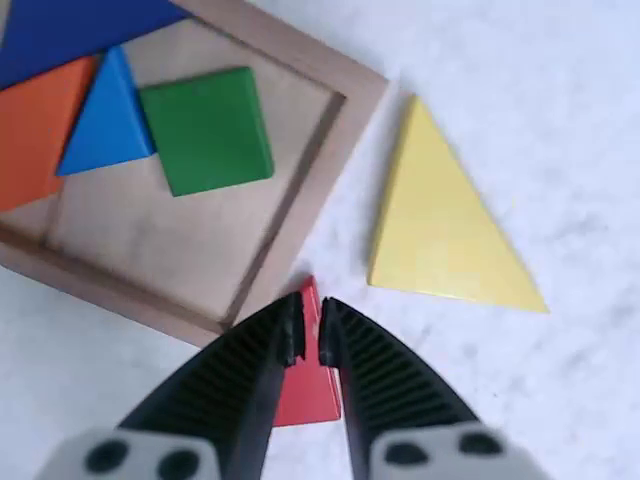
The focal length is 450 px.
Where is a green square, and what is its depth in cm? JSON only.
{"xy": [205, 120], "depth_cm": 14.1}
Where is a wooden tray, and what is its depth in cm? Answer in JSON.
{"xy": [183, 265], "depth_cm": 17.1}
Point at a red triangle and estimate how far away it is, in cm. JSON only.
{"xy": [310, 400], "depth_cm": 19.0}
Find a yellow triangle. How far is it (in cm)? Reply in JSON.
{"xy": [441, 245], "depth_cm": 15.8}
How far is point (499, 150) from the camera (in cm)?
15.3
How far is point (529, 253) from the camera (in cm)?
16.8
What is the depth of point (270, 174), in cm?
14.9
